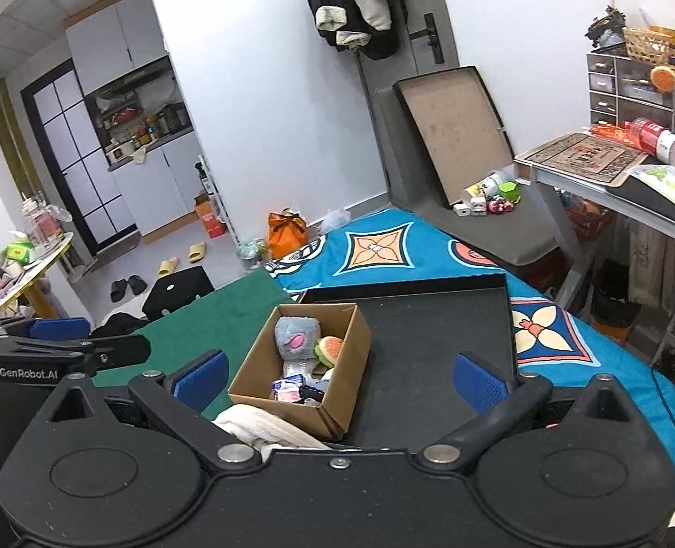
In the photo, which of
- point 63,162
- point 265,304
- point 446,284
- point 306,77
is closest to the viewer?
point 446,284

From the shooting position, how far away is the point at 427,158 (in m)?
0.961

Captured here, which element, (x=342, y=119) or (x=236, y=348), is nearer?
(x=236, y=348)

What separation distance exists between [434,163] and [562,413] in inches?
39.29

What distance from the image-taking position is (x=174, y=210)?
2.676 m

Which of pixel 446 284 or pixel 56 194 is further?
pixel 56 194

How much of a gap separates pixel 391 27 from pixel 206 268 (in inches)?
64.06

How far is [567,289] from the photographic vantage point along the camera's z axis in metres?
0.784

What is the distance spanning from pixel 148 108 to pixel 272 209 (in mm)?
1866

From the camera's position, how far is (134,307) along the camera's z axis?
1.698m

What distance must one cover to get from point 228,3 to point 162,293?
55.46 inches

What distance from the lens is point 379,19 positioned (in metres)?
1.096

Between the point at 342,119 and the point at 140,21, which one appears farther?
the point at 140,21

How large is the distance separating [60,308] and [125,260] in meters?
1.148

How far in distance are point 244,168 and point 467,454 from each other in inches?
70.62

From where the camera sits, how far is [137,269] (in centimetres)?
230.9

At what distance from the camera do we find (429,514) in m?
0.042

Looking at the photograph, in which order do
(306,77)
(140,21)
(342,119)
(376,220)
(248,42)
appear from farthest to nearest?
1. (140,21)
2. (342,119)
3. (306,77)
4. (248,42)
5. (376,220)

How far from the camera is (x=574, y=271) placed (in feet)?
2.556

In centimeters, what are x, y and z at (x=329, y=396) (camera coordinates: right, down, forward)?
(-1.0, 15.4, 42.3)

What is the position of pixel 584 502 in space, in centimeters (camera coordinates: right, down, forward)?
(3.9, 3.6, 3.6)

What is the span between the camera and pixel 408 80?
915 mm

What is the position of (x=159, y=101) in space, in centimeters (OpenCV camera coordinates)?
(-157.7, -151.3, 253.9)
